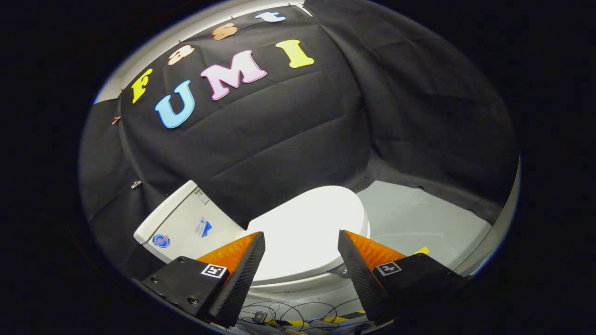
Prompt: How far away from the viewer does pixel (387, 129) sit?
Response: 765 millimetres

Prompt: how much further is pixel (215, 130) than pixel (410, 105) from the cam
Response: 164 millimetres

Prompt: Camera-to-pixel (374, 128) range?
Response: 849 millimetres

Prompt: camera to pixel (390, 204) distance pls
Response: 582 millimetres

